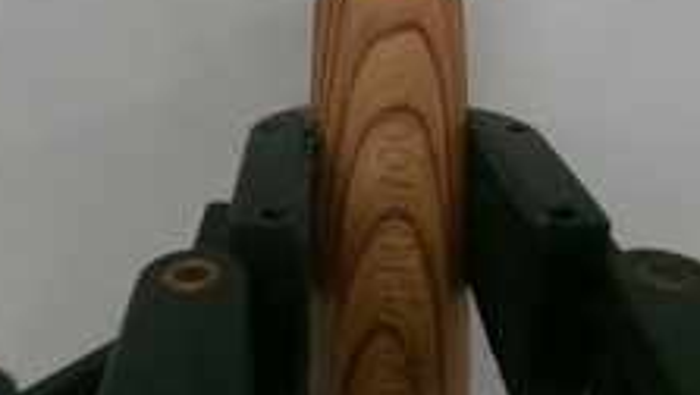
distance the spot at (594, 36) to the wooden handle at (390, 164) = 8 centimetres
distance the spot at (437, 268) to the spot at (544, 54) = 7 centimetres
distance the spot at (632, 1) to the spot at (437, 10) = 7 centimetres
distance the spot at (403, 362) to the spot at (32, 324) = 8 centimetres
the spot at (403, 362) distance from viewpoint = 9 centimetres
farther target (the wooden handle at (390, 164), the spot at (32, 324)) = The spot at (32, 324)
